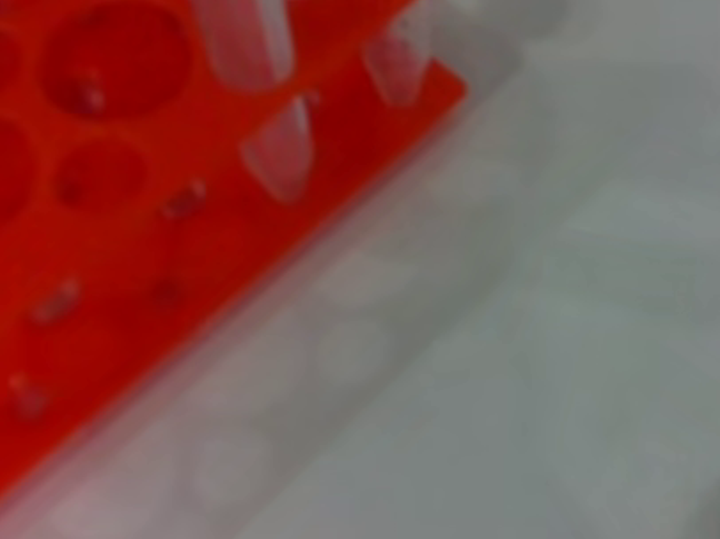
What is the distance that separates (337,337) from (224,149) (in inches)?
2.34

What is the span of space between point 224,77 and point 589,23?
0.11m

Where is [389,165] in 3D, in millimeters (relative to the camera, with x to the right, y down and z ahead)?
(7, -24, 248)

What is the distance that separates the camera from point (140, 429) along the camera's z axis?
9.03 inches

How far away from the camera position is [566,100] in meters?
0.26

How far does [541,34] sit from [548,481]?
4.40 inches

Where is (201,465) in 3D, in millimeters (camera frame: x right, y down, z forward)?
(-33, 41, 225)

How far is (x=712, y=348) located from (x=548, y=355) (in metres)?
0.04

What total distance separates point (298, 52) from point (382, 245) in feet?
0.19

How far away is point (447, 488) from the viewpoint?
21.8 cm

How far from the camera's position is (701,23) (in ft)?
0.86

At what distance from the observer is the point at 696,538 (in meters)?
0.21

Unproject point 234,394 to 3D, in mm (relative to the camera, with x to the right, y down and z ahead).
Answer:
(-27, 27, 231)

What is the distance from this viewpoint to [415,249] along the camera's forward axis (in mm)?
243

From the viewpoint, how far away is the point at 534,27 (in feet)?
0.87

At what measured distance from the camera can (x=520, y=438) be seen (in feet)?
0.73

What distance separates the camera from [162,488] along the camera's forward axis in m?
0.22

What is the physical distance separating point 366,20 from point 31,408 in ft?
0.34
